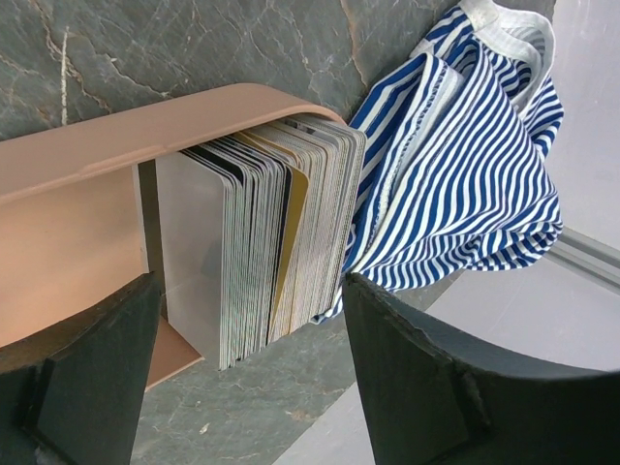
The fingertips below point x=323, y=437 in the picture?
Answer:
No.
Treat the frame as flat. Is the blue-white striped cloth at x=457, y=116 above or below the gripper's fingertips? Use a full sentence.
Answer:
The blue-white striped cloth at x=457, y=116 appears above the gripper's fingertips in the frame.
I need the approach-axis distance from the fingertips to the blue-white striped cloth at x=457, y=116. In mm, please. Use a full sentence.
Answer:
Only counting the approach direction, the blue-white striped cloth at x=457, y=116 is forward of the fingertip plane by 107 millimetres.
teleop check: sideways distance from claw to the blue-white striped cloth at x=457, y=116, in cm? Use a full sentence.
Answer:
The left/right gap between the gripper fingers and the blue-white striped cloth at x=457, y=116 measures 11.0 centimetres right.
